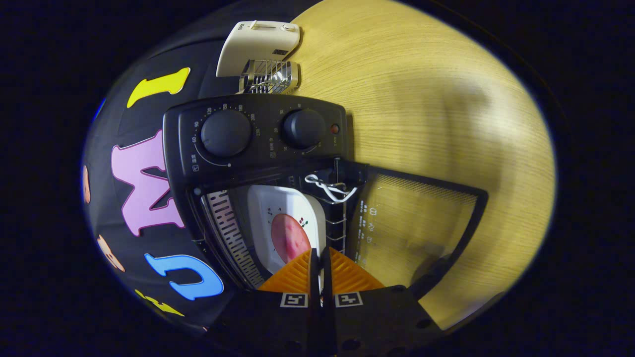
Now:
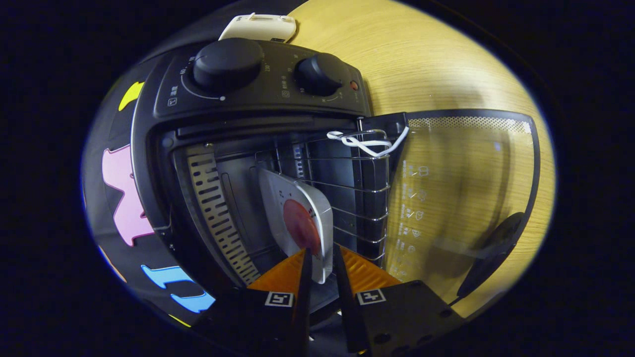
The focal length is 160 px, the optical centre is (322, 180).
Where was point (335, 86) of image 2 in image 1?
[311, 141]
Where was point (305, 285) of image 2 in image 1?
on the gripper
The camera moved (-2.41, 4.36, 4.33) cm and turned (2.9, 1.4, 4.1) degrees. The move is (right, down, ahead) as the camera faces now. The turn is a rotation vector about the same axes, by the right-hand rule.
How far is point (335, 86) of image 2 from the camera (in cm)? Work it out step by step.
Match in image 1: (311, 141)
Lens distortion: too large to triangulate
Depth ~ 9.1 cm
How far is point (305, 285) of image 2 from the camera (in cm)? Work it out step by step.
Match in image 1: it moves with the camera, so can't triangulate
Depth ~ 7.5 cm
